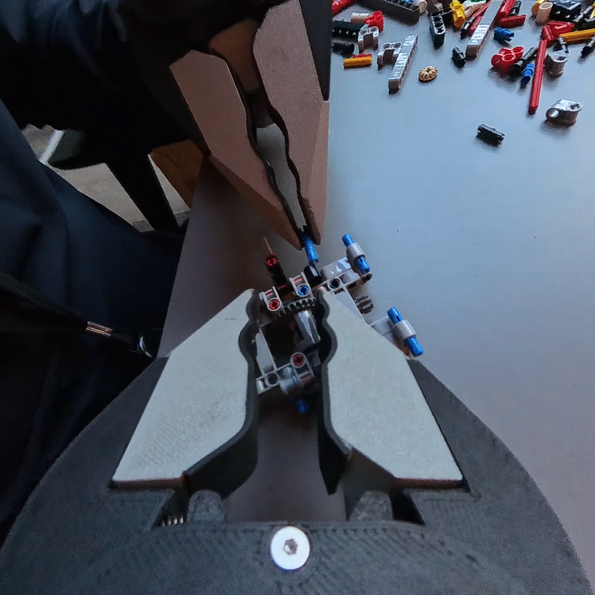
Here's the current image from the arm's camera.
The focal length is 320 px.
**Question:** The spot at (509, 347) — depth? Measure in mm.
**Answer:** Around 148 millimetres.

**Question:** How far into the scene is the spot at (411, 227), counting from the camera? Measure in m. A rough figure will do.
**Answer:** The depth is 0.19 metres.

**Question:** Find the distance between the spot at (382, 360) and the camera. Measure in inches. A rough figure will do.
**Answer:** Roughly 4 inches.

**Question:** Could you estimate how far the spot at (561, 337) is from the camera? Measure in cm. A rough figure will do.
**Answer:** Close to 14 centimetres.

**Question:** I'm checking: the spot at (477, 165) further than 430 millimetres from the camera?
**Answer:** nope

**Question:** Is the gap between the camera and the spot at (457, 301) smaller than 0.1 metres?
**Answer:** nope

